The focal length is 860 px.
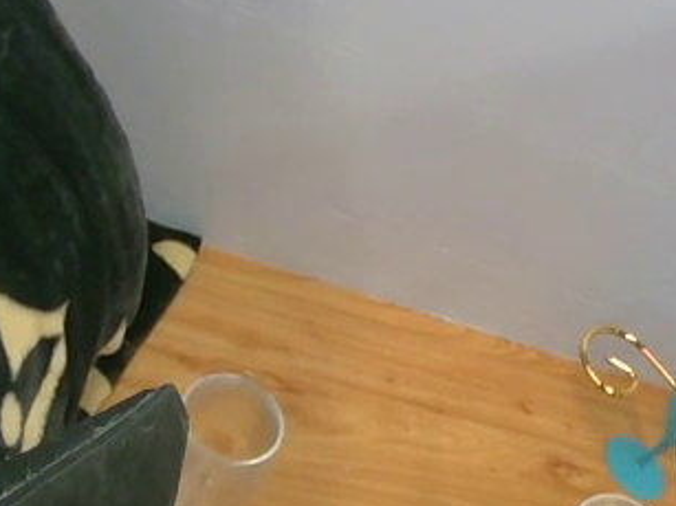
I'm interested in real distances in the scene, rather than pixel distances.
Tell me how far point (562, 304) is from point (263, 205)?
12.68 inches

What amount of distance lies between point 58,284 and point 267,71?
0.294 meters

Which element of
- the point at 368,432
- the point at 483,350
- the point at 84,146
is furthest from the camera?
the point at 483,350

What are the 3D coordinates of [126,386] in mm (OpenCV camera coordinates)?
(-160, 102, 669)

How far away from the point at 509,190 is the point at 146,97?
313 mm

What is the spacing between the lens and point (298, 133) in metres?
0.720

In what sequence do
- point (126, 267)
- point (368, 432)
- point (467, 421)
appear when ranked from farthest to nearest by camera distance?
point (467, 421) > point (368, 432) > point (126, 267)

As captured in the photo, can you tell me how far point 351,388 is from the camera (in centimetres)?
76.2

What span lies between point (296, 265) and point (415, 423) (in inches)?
7.41

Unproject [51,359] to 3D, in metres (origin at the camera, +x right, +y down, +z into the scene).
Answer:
(-0.141, 0.054, 0.441)

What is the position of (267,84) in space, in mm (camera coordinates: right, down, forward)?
(-53, -130, 688)

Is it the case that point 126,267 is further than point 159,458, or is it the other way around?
point 126,267

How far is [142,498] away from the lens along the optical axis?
0.131m

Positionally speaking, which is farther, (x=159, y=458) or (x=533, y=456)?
(x=533, y=456)

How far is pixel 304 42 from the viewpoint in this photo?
0.662 metres

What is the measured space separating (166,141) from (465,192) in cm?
25.7

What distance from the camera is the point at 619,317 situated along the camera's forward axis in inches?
34.61

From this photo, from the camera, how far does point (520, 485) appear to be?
767 millimetres

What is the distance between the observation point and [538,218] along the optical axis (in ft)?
2.569

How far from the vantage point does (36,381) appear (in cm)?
42.9

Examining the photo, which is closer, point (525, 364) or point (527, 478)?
point (527, 478)

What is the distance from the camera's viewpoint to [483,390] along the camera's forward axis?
83.1 centimetres

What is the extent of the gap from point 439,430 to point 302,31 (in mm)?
364
